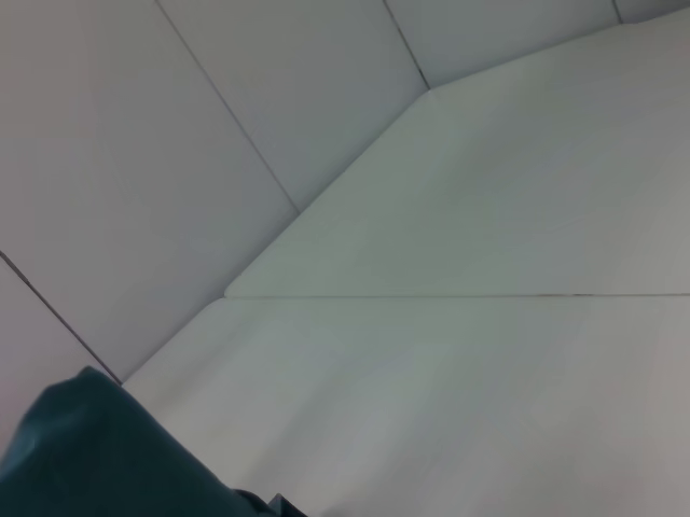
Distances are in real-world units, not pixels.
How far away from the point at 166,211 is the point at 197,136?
0.392 feet

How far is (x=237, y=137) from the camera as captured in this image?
985mm

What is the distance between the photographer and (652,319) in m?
0.44

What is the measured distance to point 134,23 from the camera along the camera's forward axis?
87.6cm

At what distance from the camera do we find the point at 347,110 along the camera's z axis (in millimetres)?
1109

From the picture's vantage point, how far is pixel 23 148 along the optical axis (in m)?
0.81

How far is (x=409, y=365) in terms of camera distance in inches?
21.55

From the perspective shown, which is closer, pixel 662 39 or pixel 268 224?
pixel 662 39

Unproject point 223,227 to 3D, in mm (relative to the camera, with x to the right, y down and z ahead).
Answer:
(-191, -50, 980)

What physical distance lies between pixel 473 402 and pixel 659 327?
0.13m

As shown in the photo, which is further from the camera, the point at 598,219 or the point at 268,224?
the point at 268,224

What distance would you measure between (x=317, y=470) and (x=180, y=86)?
623mm

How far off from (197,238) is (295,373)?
15.04 inches

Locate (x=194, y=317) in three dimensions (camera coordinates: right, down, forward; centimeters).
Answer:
(-22.6, 8.1, 94.5)

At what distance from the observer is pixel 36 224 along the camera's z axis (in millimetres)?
821

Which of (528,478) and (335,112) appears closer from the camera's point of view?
(528,478)

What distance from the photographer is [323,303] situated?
0.74 metres

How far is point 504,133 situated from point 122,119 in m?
0.51

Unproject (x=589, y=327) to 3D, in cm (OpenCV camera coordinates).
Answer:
(16.8, 4.8, 46.6)

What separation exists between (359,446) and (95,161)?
0.57 meters

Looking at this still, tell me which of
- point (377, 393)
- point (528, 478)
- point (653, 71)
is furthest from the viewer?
point (653, 71)

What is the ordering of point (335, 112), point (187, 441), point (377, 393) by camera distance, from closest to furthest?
point (377, 393) → point (187, 441) → point (335, 112)

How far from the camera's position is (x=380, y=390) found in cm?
54.1
